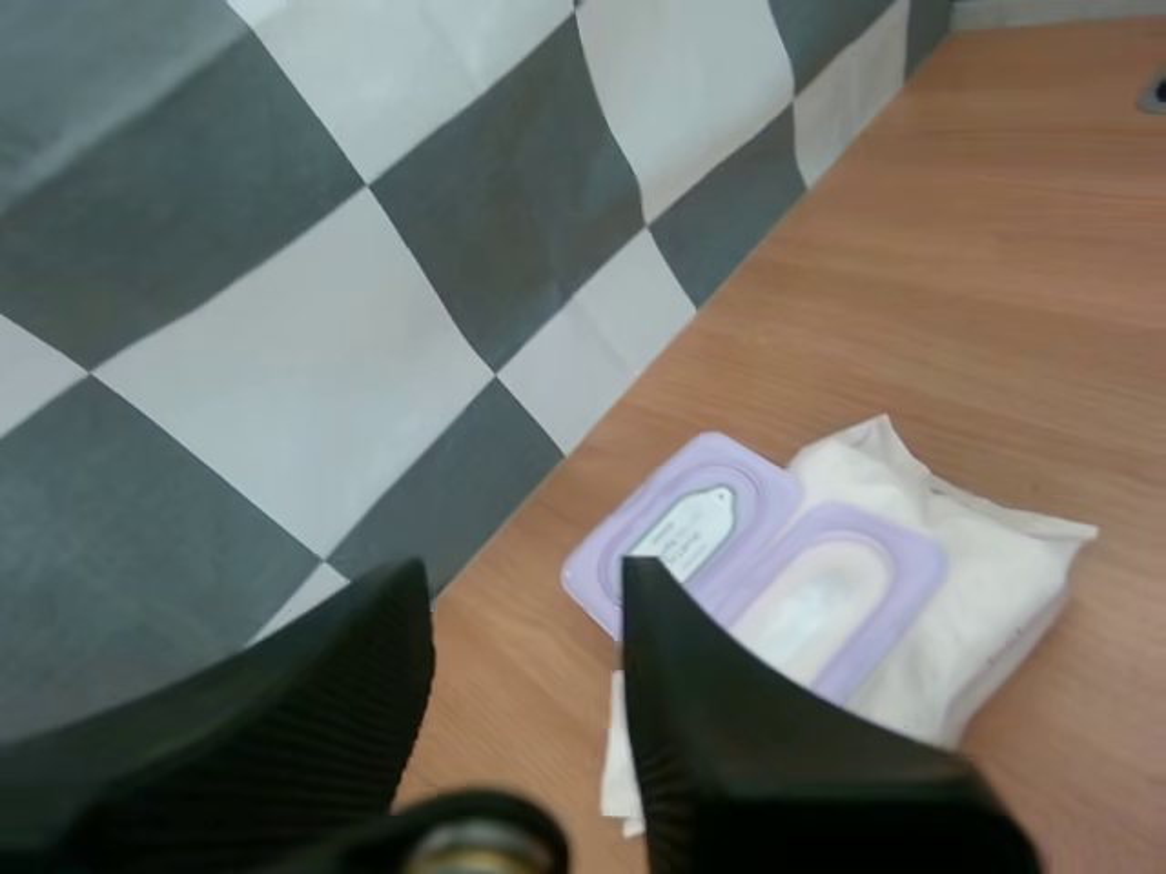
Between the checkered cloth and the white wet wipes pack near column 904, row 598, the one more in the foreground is the white wet wipes pack.
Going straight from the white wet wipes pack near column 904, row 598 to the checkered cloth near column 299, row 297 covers 31.0 cm.
